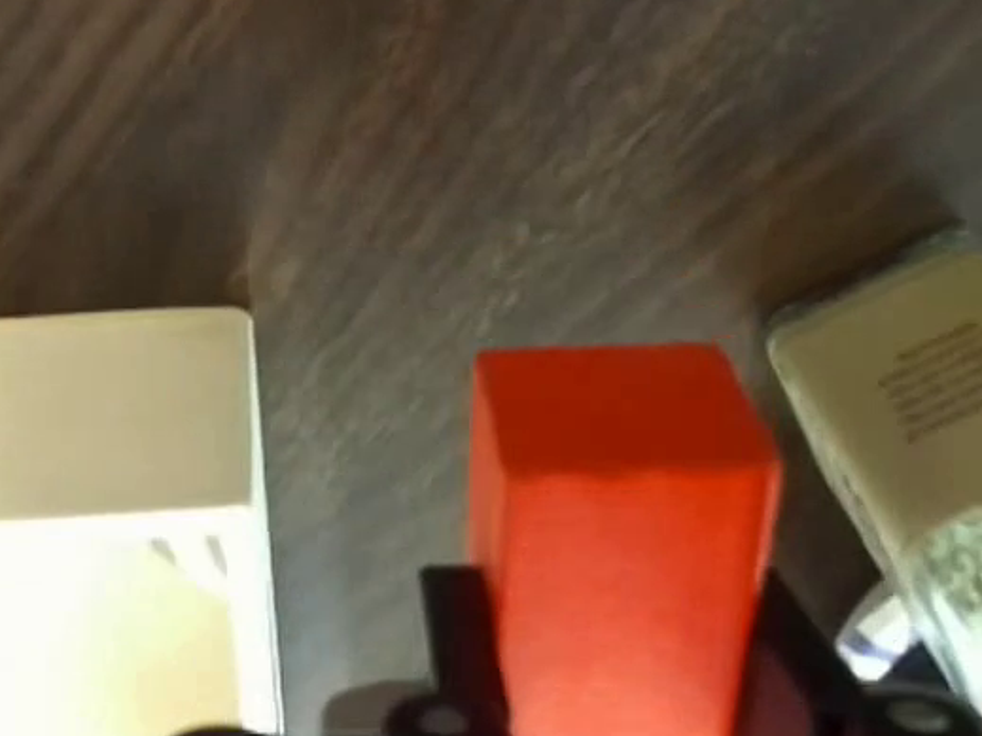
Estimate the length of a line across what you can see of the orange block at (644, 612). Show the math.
True size: about 2.8 cm
Edges: (494, 612), (755, 612)
Apparent size = 755 - 494 = 261 px
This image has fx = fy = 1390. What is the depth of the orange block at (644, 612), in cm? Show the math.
Distance from the camera = focal length * true size / apparent size = 1390 * 2.8 / 261 = 14.9 cm
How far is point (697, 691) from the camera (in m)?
0.154
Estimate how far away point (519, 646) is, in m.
0.151
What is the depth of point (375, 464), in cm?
27.6
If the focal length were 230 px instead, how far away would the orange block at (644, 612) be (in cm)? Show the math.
Distance from the camera = focal length * true size / apparent size = 230 * 2.8 / 261 = 2.5 cm
